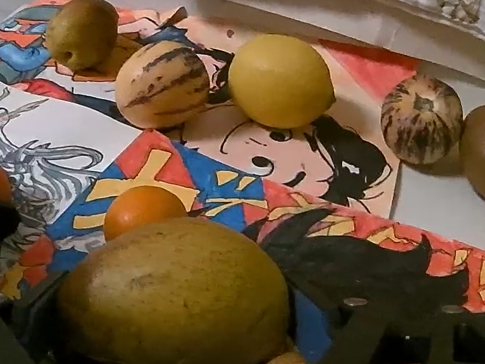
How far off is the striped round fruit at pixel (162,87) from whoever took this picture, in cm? 23.2 cm
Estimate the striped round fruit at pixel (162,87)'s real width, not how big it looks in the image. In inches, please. 2.0 in
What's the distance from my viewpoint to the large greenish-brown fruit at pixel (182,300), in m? 0.105 m
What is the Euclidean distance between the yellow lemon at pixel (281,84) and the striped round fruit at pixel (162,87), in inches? 2.6 in
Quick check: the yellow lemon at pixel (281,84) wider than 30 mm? Yes
